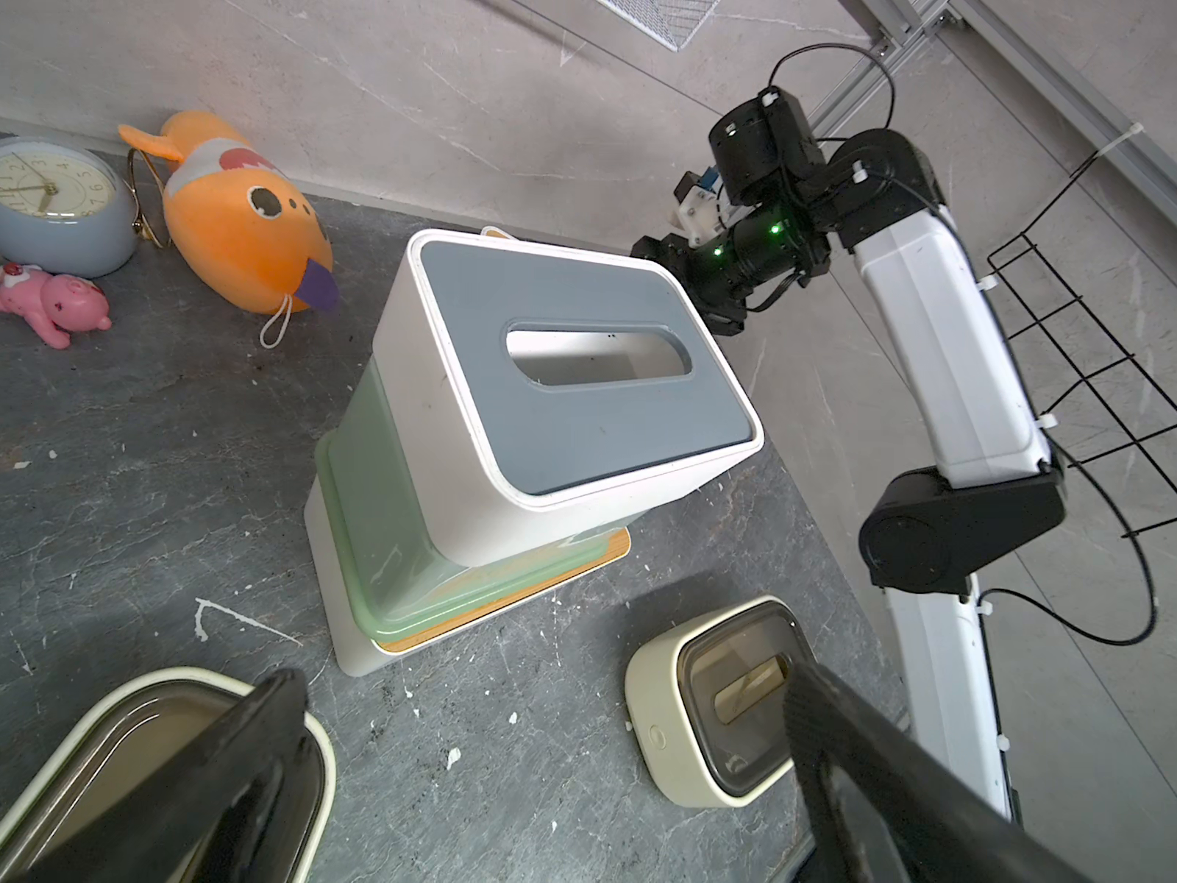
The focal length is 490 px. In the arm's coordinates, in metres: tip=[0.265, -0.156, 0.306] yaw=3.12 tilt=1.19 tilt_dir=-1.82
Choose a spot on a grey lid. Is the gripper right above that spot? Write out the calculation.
Grey lid: pixel (569, 430)
Where the gripper would land: (328, 784)
Offset right in the picture ≈ 0.031 m
Offset up in the picture ≈ 0.099 m
Picture right, in the arm's axes = (cos(yaw), sin(yaw)) = (cos(3.12), sin(3.12)) = (-1.000, 0.022)
Picture up, in the arm's axes = (-sin(yaw), cos(yaw)) = (-0.022, -1.000)
Move = offset right · picture right + offset up · picture up = 0.031 · (-1.000, 0.022) + 0.099 · (-0.022, -1.000) = (-0.033, -0.098) m
Target = tip + move = (0.265, -0.156) + (-0.033, -0.098) = (0.232, -0.254) m
Length of the move = √((-0.033)² + (-0.098)²) = 0.103 m
Lined up (within 0.02 m)? 0.103 ≥ 0.02, so no
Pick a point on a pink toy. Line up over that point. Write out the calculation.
Pink toy: pixel (48, 299)
Where the gripper would land: (328, 784)
Offset right in the picture ≈ -0.233 m
Offset up in the picture ≈ 0.239 m
Picture right, in the arm's axes = (cos(yaw), sin(yaw)) = (cos(3.12), sin(3.12)) = (-1.000, 0.022)
Picture up, in the arm's axes = (-sin(yaw), cos(yaw)) = (-0.022, -1.000)
Move = offset right · picture right + offset up · picture up = -0.233 · (-1.000, 0.022) + 0.239 · (-0.022, -1.000) = (0.228, -0.244) m
Target = tip + move = (0.265, -0.156) + (0.228, -0.244) = (0.493, -0.400) m
Length of the move = √(0.228² + (-0.244)²) = 0.334 m
Lined up before the move (within 0.02 m)? 0.334 ≥ 0.02, so no
